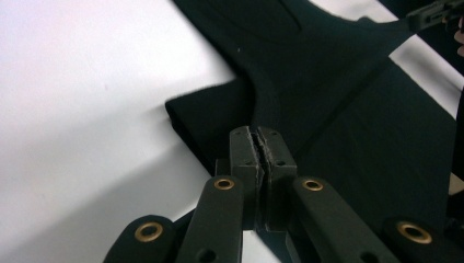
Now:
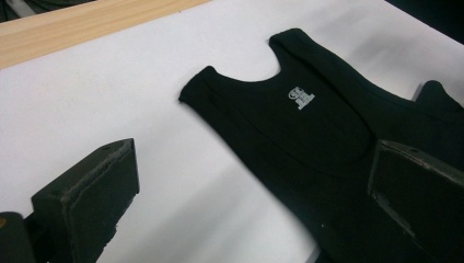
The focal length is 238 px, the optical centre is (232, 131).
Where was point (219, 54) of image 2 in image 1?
out of view
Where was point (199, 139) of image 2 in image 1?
out of view
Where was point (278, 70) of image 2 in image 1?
out of view
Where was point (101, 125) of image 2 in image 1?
out of view
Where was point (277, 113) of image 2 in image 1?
out of view
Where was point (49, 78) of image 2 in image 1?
out of view
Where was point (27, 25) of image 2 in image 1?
out of view
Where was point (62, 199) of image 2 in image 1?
on the gripper
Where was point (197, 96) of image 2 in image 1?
out of view
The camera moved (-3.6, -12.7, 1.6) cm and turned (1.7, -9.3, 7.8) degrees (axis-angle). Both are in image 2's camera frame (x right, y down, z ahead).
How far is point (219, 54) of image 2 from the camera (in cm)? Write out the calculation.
In image 1: out of view, so can't triangulate
Depth by eye: about 27.8 cm
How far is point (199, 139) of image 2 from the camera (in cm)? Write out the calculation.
In image 1: out of view, so can't triangulate
Depth by eye: about 21.0 cm
